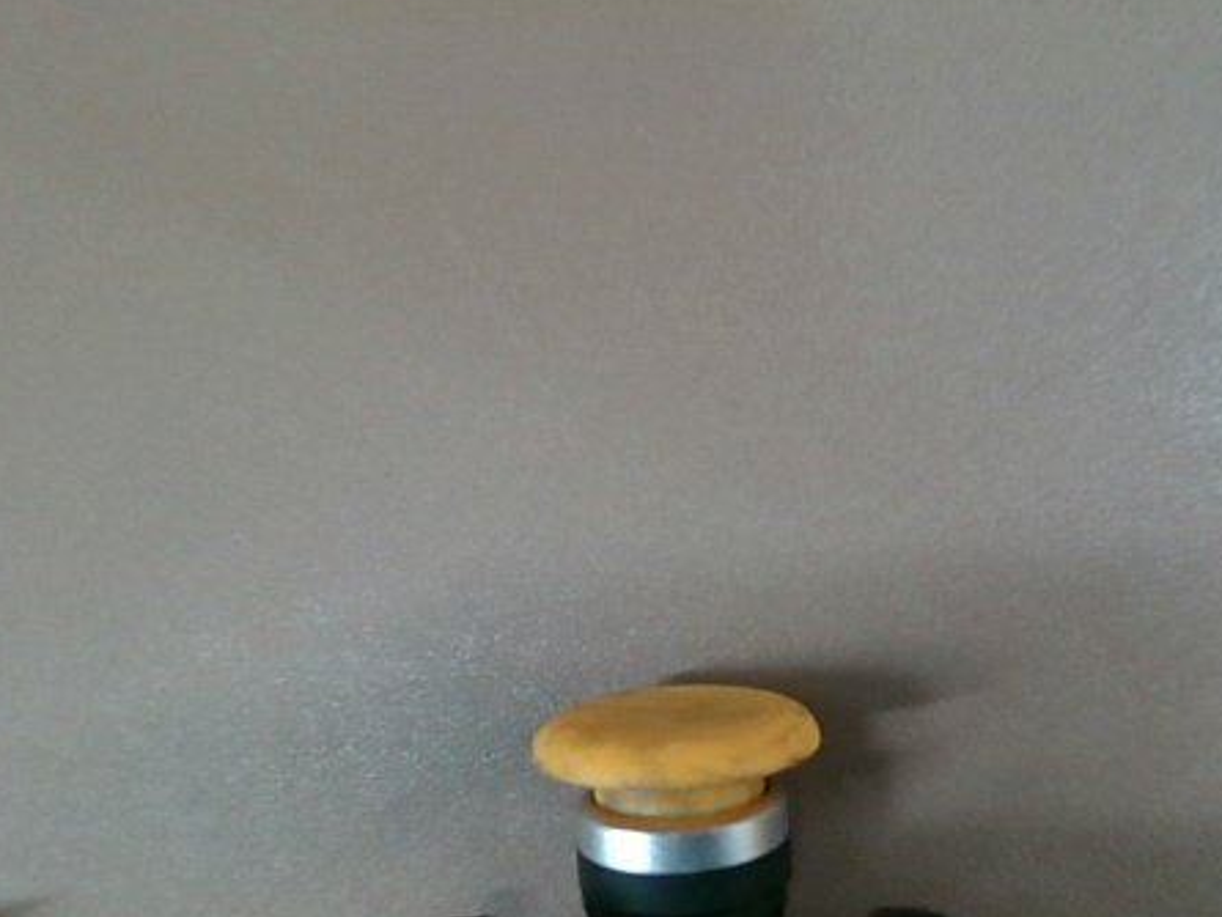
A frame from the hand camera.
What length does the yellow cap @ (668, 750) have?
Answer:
About 3.8 cm
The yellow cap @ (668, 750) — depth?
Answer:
About 13.4 cm
